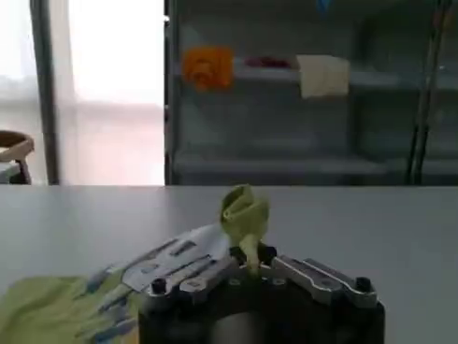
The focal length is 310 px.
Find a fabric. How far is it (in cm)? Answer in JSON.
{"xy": [323, 69], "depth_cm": 117.2}
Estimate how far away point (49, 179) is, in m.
1.715
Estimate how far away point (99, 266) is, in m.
0.342
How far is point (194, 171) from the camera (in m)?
1.177
